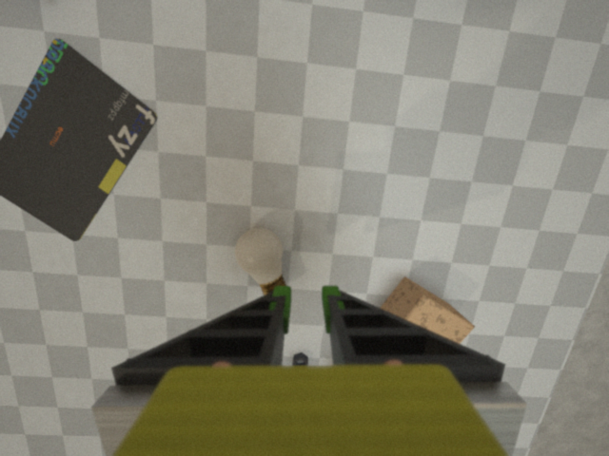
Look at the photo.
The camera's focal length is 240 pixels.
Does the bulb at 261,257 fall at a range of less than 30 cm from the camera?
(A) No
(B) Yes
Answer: B
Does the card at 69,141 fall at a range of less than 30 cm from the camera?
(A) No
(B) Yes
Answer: B
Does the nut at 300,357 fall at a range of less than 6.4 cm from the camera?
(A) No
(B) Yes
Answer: A
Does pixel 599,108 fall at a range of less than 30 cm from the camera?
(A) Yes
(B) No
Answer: A
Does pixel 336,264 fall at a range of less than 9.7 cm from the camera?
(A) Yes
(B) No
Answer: B
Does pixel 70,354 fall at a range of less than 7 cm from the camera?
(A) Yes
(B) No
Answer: B
